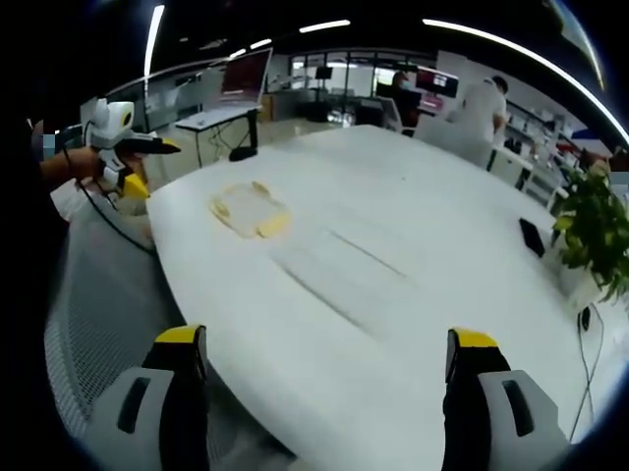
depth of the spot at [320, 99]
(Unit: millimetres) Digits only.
4313
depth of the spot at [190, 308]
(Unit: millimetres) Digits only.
231
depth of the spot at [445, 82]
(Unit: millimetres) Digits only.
2118
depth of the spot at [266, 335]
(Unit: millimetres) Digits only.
219
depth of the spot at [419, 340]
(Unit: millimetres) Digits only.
216
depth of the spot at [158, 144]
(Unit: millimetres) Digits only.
253
